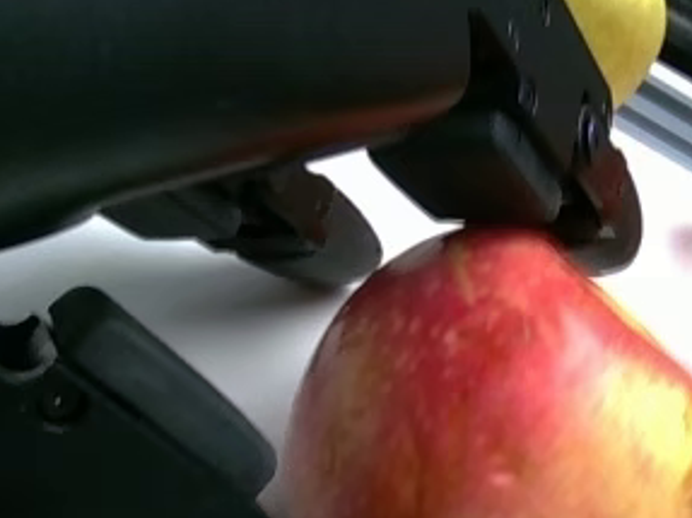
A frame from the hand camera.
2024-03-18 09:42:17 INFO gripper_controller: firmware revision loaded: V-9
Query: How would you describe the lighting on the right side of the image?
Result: The right side is brightly lit, with the pale surface there appearing overexposed.
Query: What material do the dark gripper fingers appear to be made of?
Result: They appear to be made mostly of black plastic or rubber.
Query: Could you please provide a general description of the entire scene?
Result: A black robotic gripper extends across the view, with a red and yellow apple close to the camera in the lower right. A pale surface lies beneath them, and part of a rounded yellow object is visible near the upper right corner.
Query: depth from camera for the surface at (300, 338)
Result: ~0.219 meters.
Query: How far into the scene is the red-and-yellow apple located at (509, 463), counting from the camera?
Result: ~0.117 meters.
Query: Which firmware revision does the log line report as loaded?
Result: The log line reports that firmware revision V-9 was loaded.
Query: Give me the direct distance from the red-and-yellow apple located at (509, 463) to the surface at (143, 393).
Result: ~0.046 meters.
